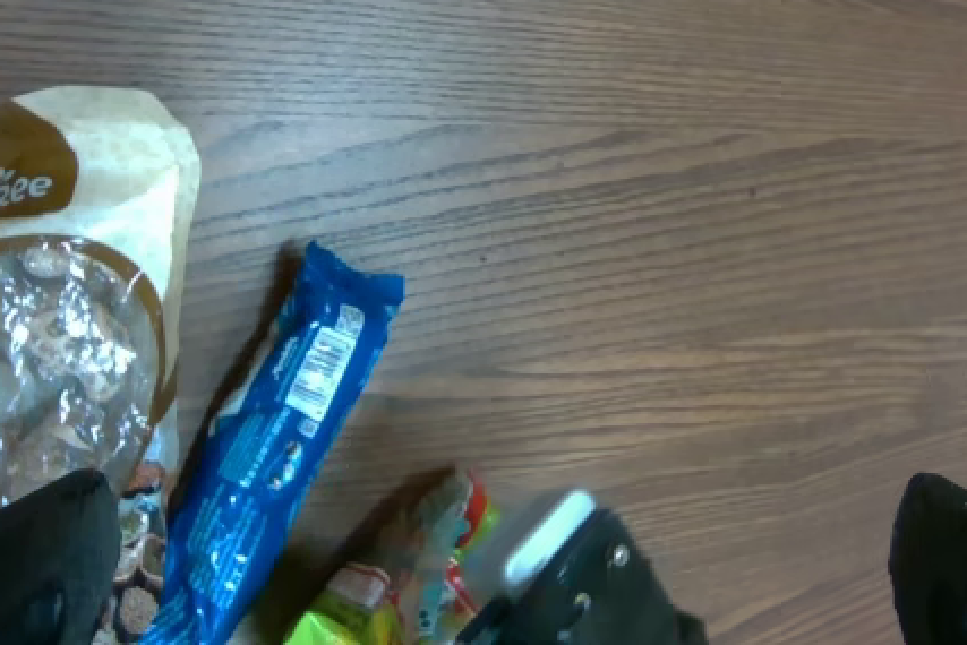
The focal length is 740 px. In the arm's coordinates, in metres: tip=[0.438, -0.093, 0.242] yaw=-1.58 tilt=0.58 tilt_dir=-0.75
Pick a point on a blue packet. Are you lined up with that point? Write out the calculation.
Blue packet: pixel (277, 422)
Spot straight below the gripper: (263, 307)
Error right in the picture ≈ 0.001 m
Error up in the picture ≈ -0.042 m
Picture right, in the arm's axes = (cos(yaw), sin(yaw)) = (cos(-1.58), sin(-1.58)) = (-0.009, -1.000)
Picture up, in the arm's axes = (-sin(yaw), cos(yaw)) = (1.000, -0.009)
Move = error right · picture right + error up · picture up = 0.001 · (-0.009, -1.000) + (-0.042) · (1.000, -0.009) = (-0.042, -0.001) m
Target = tip + move = (0.438, -0.093) + (-0.042, -0.001) = (0.396, -0.094) m
Length of the move = √((-0.042)² + (-0.001)²) = 0.042 m
Lined up (within 0.02 m)? 0.042 ≥ 0.02, so no
